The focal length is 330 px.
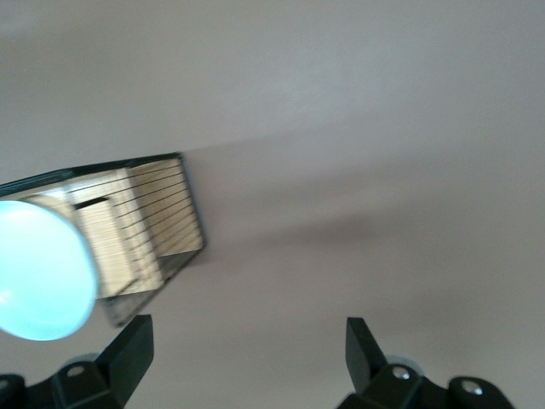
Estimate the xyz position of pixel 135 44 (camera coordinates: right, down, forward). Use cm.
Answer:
(-20.9, -24.2, 49.2)

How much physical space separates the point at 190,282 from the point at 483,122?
50.9cm

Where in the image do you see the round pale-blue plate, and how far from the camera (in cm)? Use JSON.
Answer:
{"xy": [38, 268], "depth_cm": 41.4}

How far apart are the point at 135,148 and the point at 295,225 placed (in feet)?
0.934

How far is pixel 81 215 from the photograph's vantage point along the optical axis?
390mm

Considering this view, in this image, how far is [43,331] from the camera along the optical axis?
1.398ft

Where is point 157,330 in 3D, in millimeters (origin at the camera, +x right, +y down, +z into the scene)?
(-213, 227, 599)

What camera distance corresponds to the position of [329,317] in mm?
542

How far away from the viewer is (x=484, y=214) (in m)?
0.469

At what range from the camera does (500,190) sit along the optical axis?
0.459 metres

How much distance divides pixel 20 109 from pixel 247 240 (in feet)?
1.436

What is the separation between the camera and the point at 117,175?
0.370 meters

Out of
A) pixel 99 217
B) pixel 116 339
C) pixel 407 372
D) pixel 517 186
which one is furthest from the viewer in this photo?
pixel 517 186

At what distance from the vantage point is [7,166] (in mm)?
572

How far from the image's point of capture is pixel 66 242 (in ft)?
1.306

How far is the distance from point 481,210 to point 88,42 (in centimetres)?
63.9

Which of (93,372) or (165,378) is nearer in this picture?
(93,372)

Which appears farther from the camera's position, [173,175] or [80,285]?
[173,175]

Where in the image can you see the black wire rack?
(163, 225)
